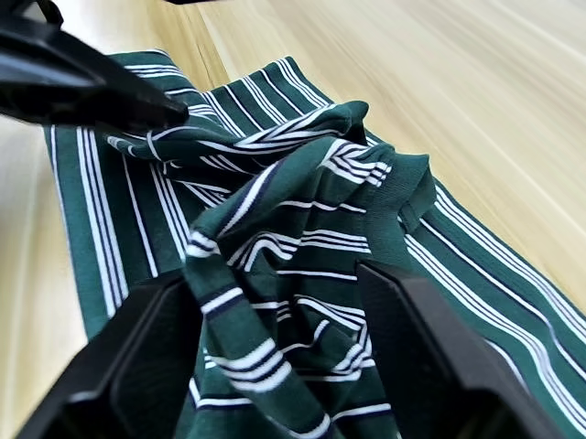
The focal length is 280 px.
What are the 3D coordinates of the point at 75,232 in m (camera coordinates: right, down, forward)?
(-0.114, -0.003, 0.148)

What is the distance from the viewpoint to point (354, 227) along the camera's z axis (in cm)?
13.6

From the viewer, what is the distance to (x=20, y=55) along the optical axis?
3.19 inches

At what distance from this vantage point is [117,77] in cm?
9.0

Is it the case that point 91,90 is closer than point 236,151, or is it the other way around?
point 91,90

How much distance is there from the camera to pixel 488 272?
0.487ft

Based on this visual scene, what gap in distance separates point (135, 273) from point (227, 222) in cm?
8.3

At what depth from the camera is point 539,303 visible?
0.14 metres

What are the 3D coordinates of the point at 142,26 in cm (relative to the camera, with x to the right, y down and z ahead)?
(-15.1, -21.3, 28.0)

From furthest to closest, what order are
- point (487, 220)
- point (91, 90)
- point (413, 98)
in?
1. point (413, 98)
2. point (487, 220)
3. point (91, 90)

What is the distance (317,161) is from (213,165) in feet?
0.20

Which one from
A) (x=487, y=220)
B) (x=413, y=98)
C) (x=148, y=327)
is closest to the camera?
(x=148, y=327)

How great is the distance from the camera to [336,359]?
11.3 cm

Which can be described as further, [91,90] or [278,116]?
[278,116]

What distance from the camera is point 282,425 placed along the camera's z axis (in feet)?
0.26

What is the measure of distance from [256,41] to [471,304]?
0.29 meters

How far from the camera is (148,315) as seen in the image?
62 mm

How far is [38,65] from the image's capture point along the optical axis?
0.272ft

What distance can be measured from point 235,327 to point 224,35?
12.31 inches

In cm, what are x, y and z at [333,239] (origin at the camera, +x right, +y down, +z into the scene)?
(2.0, 0.1, 13.2)

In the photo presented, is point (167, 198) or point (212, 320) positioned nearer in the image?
point (212, 320)

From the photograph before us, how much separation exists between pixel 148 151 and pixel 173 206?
0.103ft

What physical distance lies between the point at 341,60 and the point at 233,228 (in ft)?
0.83
